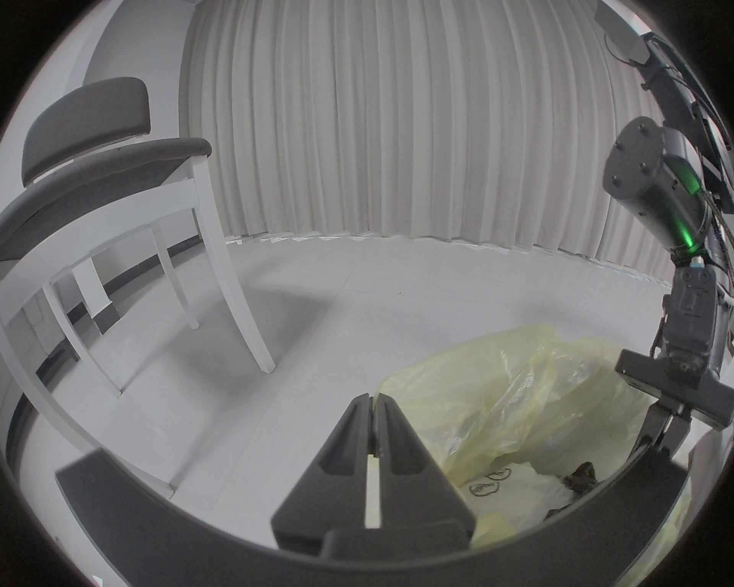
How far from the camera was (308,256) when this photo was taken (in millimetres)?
994

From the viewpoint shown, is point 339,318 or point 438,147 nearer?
point 339,318

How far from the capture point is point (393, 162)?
1.008 m

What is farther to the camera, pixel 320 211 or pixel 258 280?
pixel 320 211

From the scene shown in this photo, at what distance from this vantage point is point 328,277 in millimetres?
777

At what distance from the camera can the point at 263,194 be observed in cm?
123.2

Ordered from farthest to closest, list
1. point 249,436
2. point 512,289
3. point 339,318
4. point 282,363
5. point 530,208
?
point 530,208
point 512,289
point 339,318
point 282,363
point 249,436

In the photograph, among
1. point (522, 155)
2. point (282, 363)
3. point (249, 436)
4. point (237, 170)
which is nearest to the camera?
point (249, 436)

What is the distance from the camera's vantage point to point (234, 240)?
148.8cm

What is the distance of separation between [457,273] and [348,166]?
892mm

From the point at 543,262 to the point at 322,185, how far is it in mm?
1411

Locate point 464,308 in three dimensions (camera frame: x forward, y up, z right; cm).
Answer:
(57.0, -4.3, 30.3)

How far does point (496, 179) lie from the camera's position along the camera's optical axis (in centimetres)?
87.7

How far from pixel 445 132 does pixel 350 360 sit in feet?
3.934

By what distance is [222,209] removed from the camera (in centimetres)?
136.2

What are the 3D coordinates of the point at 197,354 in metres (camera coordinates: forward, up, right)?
(0.425, -0.164, -0.463)

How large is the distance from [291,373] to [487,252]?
109.9cm

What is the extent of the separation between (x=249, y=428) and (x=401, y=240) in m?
1.131

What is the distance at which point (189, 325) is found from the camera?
1.730ft

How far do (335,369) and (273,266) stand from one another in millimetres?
705

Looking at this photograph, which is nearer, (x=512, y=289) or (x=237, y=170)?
(x=512, y=289)

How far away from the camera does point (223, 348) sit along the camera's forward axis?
44.9cm

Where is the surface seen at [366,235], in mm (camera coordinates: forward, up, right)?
(1252, 381, 2)
